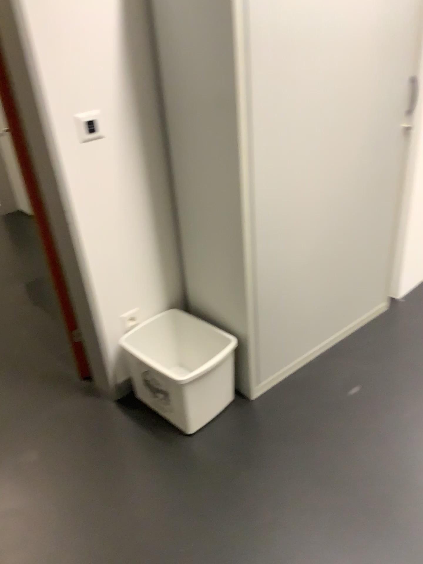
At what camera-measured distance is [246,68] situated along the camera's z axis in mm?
1403

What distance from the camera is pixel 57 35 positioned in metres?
1.43

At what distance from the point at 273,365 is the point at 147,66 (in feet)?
4.32

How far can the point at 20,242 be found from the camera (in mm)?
3824

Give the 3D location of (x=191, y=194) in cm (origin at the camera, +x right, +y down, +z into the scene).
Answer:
(-7, -30, 171)

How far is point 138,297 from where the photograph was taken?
2008 millimetres

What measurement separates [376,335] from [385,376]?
1.01ft

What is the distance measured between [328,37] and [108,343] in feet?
4.71

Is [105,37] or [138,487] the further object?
[138,487]

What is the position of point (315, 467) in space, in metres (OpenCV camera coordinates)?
(0.38, 0.69, 1.67)

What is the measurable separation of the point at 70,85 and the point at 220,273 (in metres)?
0.82

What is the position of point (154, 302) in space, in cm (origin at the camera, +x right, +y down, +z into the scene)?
(-25, 12, 208)

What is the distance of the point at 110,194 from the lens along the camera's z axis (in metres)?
1.75

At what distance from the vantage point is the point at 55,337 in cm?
251

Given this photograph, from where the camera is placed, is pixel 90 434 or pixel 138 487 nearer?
pixel 138 487

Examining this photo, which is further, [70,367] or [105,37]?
[70,367]

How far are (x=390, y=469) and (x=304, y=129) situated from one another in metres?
1.24

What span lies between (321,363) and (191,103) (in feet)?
4.27

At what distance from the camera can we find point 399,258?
244 centimetres

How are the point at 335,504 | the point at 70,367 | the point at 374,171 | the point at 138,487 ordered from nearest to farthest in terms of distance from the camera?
the point at 335,504 → the point at 138,487 → the point at 374,171 → the point at 70,367

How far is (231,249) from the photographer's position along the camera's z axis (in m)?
1.66

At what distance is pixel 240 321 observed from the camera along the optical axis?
70.5 inches

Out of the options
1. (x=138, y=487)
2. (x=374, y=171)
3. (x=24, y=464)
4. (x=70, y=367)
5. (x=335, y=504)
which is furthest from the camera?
(x=70, y=367)
